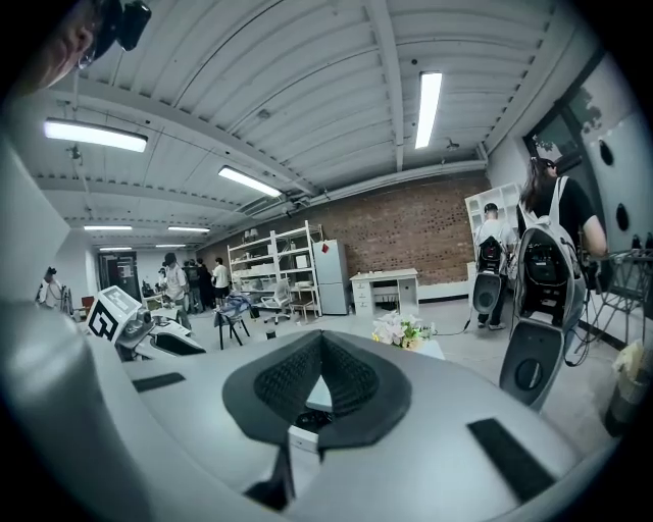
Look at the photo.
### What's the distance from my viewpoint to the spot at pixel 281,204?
359.0 cm

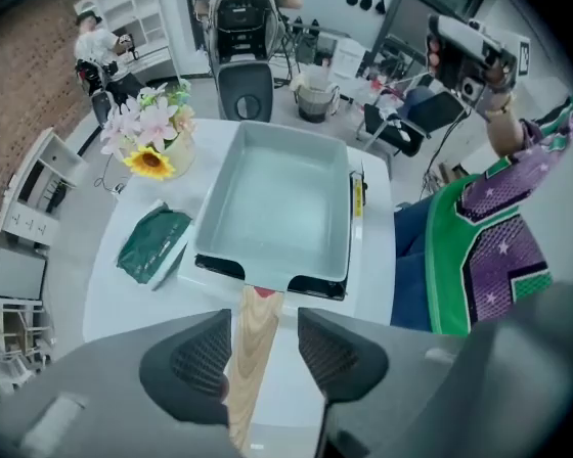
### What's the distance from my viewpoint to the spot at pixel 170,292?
23.4 cm

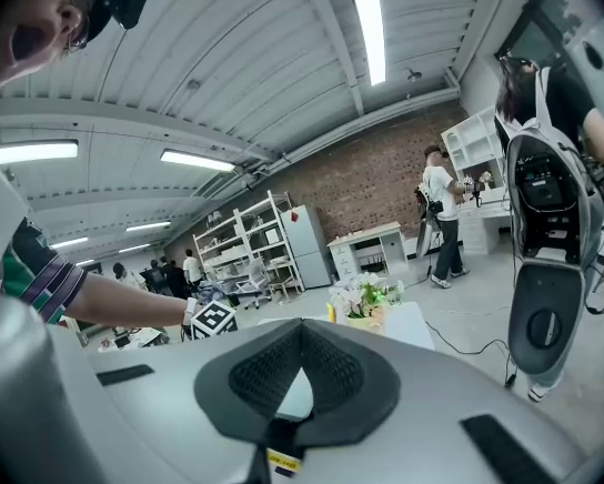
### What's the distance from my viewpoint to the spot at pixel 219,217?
399.8 cm

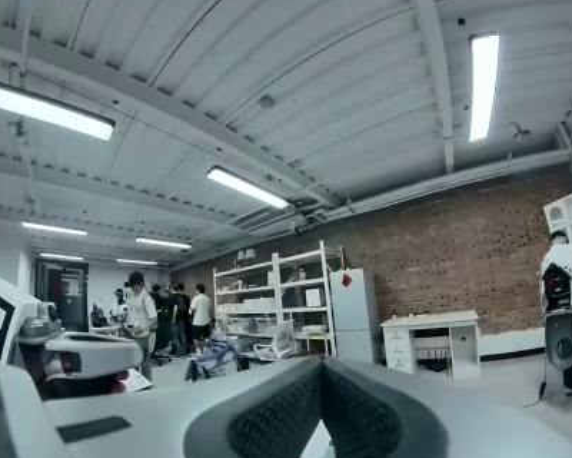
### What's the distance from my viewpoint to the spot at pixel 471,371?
163.1 cm

